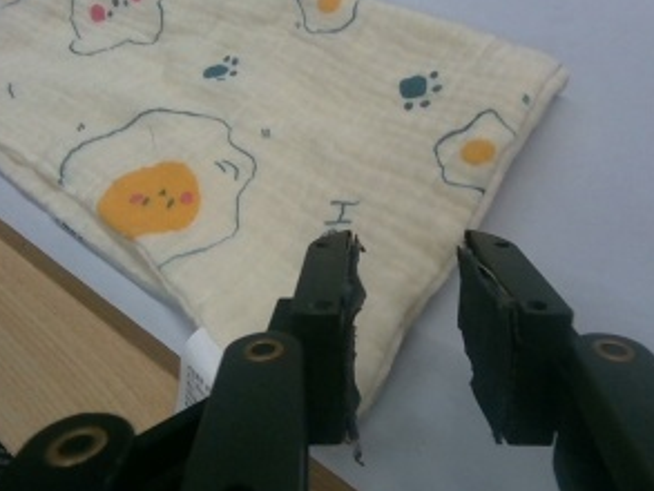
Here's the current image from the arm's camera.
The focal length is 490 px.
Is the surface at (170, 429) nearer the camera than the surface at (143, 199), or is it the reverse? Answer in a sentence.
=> The surface at (170, 429) is the nearer one.
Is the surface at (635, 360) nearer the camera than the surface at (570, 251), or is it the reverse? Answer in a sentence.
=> The surface at (635, 360) is the nearer one.
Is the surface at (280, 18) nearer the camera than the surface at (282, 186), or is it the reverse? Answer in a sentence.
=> The surface at (282, 186) is the nearer one.
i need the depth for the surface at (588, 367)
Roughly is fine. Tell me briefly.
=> Close to 63 mm.
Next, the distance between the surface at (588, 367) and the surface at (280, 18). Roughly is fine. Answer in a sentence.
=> I get 202 mm.
